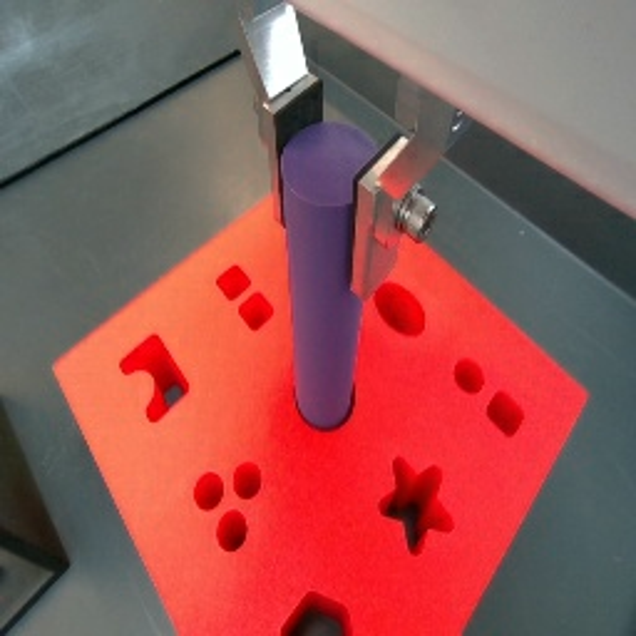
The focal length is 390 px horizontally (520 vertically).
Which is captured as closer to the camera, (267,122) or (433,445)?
(267,122)

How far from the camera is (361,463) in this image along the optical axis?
208 mm

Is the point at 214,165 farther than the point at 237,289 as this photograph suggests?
Yes

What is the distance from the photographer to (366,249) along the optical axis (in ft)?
0.403

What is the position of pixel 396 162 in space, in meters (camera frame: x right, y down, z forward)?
(0.025, -0.034, 0.112)

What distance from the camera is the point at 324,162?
0.127 metres

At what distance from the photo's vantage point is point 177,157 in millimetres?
397

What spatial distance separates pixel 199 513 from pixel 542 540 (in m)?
0.207

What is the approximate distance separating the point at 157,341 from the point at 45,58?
300 millimetres

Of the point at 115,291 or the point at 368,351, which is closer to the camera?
the point at 368,351

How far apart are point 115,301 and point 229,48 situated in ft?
0.987

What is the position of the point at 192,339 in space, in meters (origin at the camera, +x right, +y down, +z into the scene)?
(-0.073, 0.010, 0.240)

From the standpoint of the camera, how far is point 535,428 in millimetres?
218

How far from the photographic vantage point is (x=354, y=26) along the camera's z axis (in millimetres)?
82

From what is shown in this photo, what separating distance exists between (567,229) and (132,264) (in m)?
0.382

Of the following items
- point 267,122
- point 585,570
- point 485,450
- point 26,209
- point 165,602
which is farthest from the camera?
point 26,209

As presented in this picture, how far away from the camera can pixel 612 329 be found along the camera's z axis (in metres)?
0.310

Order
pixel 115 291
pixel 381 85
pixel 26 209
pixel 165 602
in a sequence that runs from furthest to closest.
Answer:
pixel 381 85 > pixel 26 209 > pixel 115 291 > pixel 165 602

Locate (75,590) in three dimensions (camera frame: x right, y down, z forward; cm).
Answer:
(-13.7, 11.9, 22.4)

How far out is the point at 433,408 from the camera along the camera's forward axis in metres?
0.222

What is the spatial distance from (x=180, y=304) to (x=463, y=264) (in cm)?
23.6

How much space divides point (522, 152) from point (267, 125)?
0.980ft

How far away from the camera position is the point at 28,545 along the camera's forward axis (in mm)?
197
